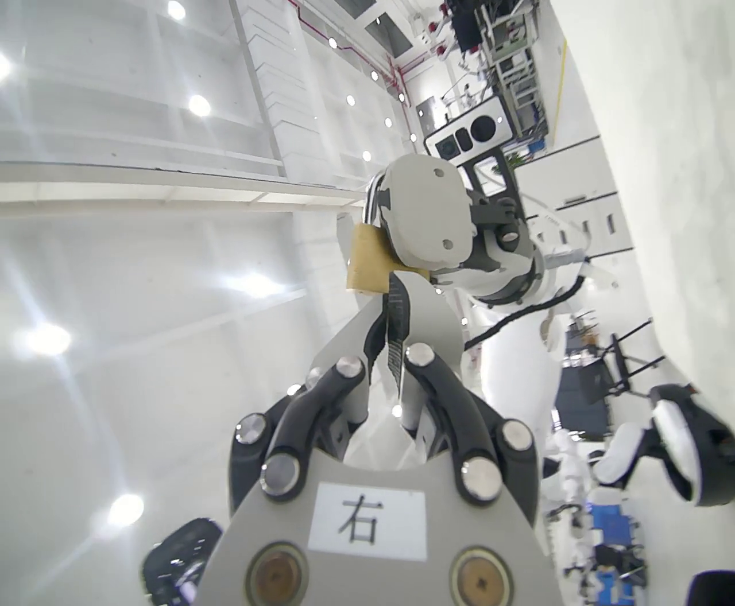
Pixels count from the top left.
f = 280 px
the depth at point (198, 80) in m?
3.23 m
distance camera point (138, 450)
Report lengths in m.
2.14 m
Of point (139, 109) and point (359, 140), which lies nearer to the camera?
point (139, 109)
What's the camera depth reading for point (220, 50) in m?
3.54 m
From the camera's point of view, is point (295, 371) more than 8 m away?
no
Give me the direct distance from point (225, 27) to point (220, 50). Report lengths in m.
0.45 m
